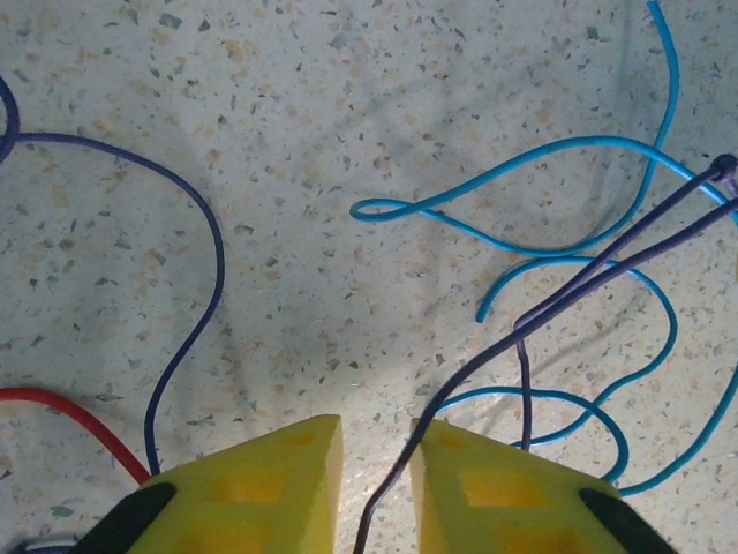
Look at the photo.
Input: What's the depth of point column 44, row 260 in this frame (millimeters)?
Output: 106 mm
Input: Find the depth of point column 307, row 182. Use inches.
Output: 4.5 in
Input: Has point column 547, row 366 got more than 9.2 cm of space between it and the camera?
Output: yes
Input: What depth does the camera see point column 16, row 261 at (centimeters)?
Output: 10.5 cm
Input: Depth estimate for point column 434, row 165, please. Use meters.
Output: 0.121 m
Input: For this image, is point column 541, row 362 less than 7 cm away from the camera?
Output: no
